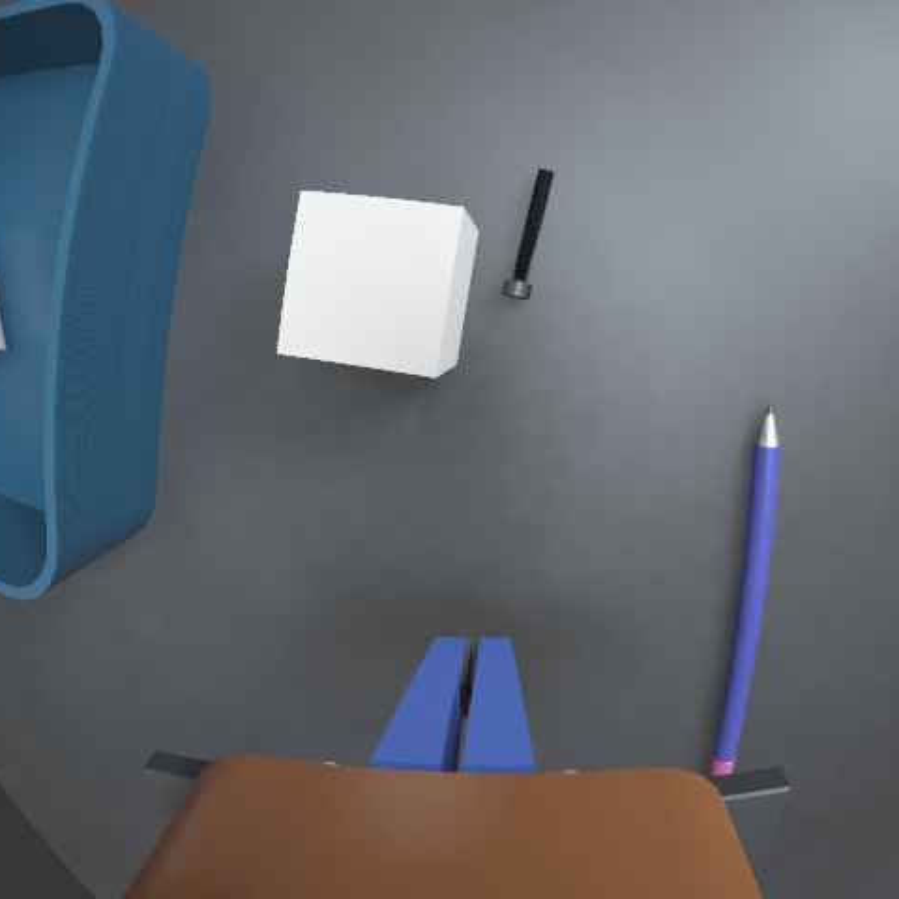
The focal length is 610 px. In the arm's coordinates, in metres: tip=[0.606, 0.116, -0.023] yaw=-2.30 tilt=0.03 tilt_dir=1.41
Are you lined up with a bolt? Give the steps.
Bolt: pixel (529, 236)
Where the gripper would land: (490, 559)
Error right in the picture ≈ 0.012 m
Error up in the picture ≈ 0.096 m
Picture right, in the arm's axes = (cos(yaw), sin(yaw)) = (cos(-2.30), sin(-2.30)) = (-0.666, -0.746)
Picture up, in the arm's axes = (-sin(yaw), cos(yaw)) = (0.746, -0.666)
Move = error right * picture right + error up * picture up = 0.012 * (-0.666, -0.746) + 0.096 * (0.746, -0.666) = (0.064, -0.073) m
Target = tip + move = (0.606, 0.116) + (0.064, -0.073) = (0.670, 0.043) m
Length of the move = sqrt(0.064^2 + (-0.073)^2) = 0.097 m
Lined up (within 0.02 m)? 0.097 >= 0.02, so no
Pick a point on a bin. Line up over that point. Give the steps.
Bin: pixel (103, 289)
Where the gripper would land: (490, 559)
Error right in the picture ≈ -0.102 m
Error up in the picture ≈ 0.087 m
Picture right, in the arm's axes = (cos(yaw), sin(yaw)) = (cos(-2.30), sin(-2.30)) = (-0.666, -0.746)
Picture up, in the arm's axes = (-sin(yaw), cos(yaw)) = (0.746, -0.666)
Move = error right * picture right + error up * picture up = -0.102 * (-0.666, -0.746) + 0.087 * (0.746, -0.666) = (0.133, 0.018) m
Target = tip + move = (0.606, 0.116) + (0.133, 0.018) = (0.739, 0.134) m
Length of the move = sqrt(0.133^2 + 0.018^2) = 0.134 m
Already lined up (within 0.02 m)? 0.134 >= 0.02, so no
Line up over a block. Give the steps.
Block: pixel (377, 283)
Where the gripper would land: (490, 559)
Error right in the picture ≈ -0.022 m
Error up in the picture ≈ 0.082 m
Picture right, in the arm's axes = (cos(yaw), sin(yaw)) = (cos(-2.30), sin(-2.30)) = (-0.666, -0.746)
Picture up, in the arm's axes = (-sin(yaw), cos(yaw)) = (0.746, -0.666)
Move = error right * picture right + error up * picture up = -0.022 * (-0.666, -0.746) + 0.082 * (0.746, -0.666) = (0.076, -0.038) m
Target = tip + move = (0.606, 0.116) + (0.076, -0.038) = (0.682, 0.078) m
Length of the move = sqrt(0.076^2 + (-0.038)^2) = 0.085 m
Already lined up (within 0.02 m)? 0.085 >= 0.02, so no
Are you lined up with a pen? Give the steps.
Pen: pixel (750, 592)
Where the gripper would land: (490, 559)
Error right in the picture ≈ 0.082 m
Error up in the picture ≈ -0.010 m
Picture right, in the arm's axes = (cos(yaw), sin(yaw)) = (cos(-2.30), sin(-2.30)) = (-0.666, -0.746)
Picture up, in the arm's axes = (-sin(yaw), cos(yaw)) = (0.746, -0.666)
Move = error right * picture right + error up * picture up = 0.082 * (-0.666, -0.746) + (-0.010) * (0.746, -0.666) = (-0.062, -0.055) m
Target = tip + move = (0.606, 0.116) + (-0.062, -0.055) = (0.544, 0.061) m
Length of the move = sqrt((-0.062)^2 + (-0.055)^2) = 0.083 m
Lined up (within 0.02 m)? 0.083 >= 0.02, so no
